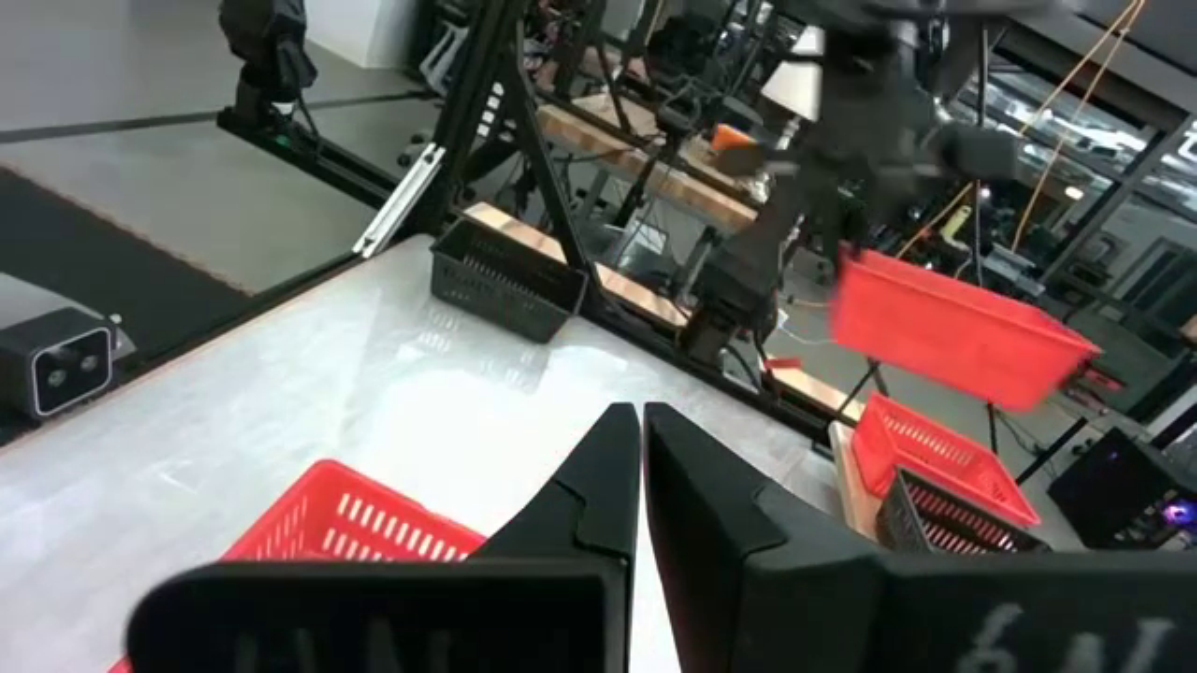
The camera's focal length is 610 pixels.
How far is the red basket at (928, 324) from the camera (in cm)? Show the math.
True span ≈ 16.7 cm
Edges: (838, 289), (1067, 375)
Span in pixels = √((1067 - 838)² + (375 - 289)²) = 245 px
Distance = focal length · true span / span in pixels = 610 · 16.7 / 245 = 41.6 cm
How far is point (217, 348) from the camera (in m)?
0.422
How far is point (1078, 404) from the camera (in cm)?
436.7
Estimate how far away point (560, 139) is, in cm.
165.7
